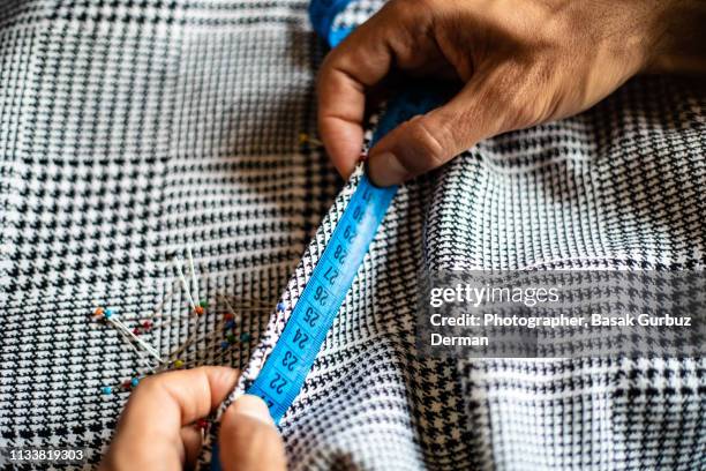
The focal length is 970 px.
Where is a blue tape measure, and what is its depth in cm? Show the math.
Pixel: (332, 271)
Edge pixels: (270, 412), (422, 87)
Span in the image = √((422 - 270)² + (412 - 87)²) = 359 px
Actual span ≈ 15.8 cm
Depth = focal length × actual span / span in the image = 970 × 15.8 / 359 = 42.7 cm
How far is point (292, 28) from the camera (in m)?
0.522
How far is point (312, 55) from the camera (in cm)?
51.5
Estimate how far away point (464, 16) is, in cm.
45.0
